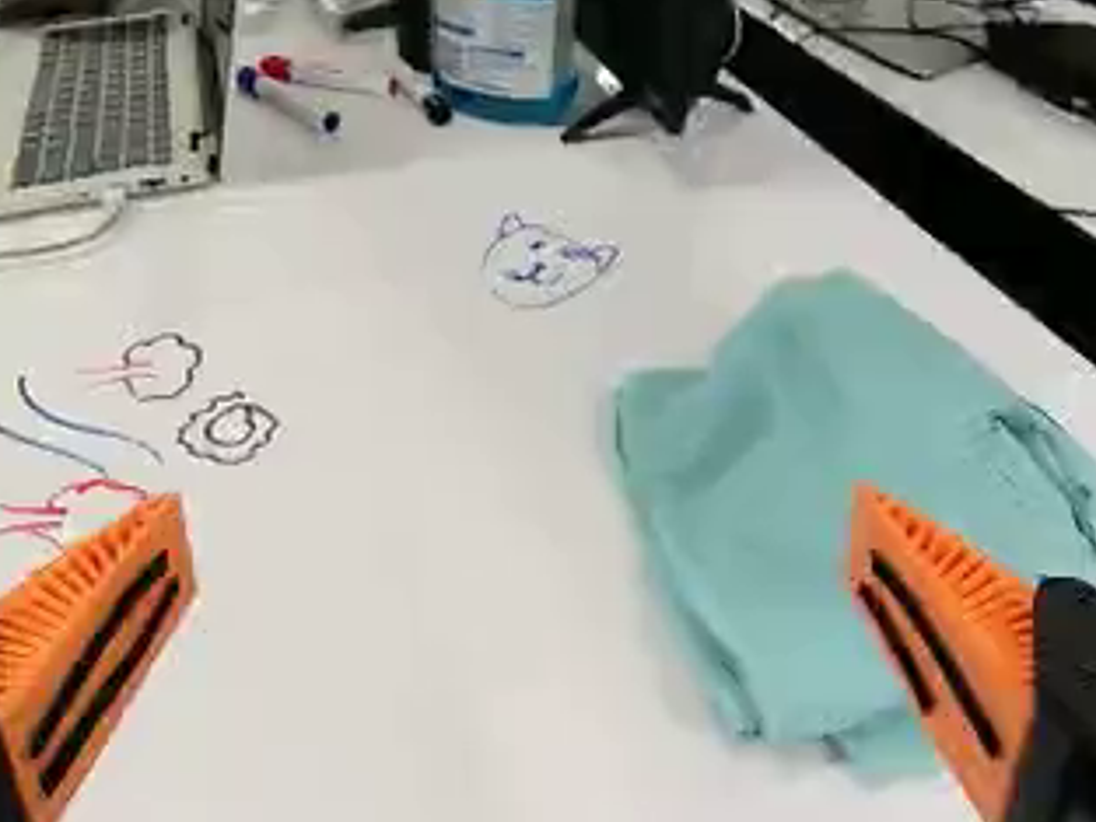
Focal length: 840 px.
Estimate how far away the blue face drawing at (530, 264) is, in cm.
53.3
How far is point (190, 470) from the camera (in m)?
0.388
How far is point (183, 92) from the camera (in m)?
0.649
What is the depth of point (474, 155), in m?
0.606
